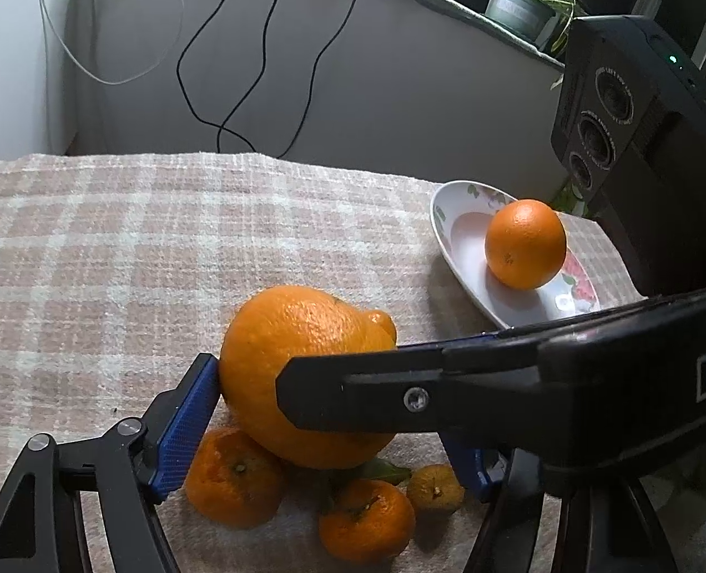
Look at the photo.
Between the spot at column 256, row 497 and the spot at column 281, row 151, which is nearer the lens?
[A] the spot at column 256, row 497 [B] the spot at column 281, row 151
Answer: [A]
Out of the spot at column 507, row 344 and the spot at column 301, row 545, which is closer in?
[A] the spot at column 301, row 545 [B] the spot at column 507, row 344
Answer: [B]
So how far away from us is the spot at column 114, row 178 in this picture?
[A] 0.097 meters [B] 0.051 meters [C] 0.027 meters [D] 0.184 meters
Answer: [D]
Find the distance between the spot at column 260, row 253 and the camera.
[A] 0.416 meters [B] 0.193 meters
Answer: [B]
depth of the spot at column 424, row 231
[A] 0.266 meters [B] 1.282 meters [C] 0.449 meters [D] 0.759 meters
Answer: [A]
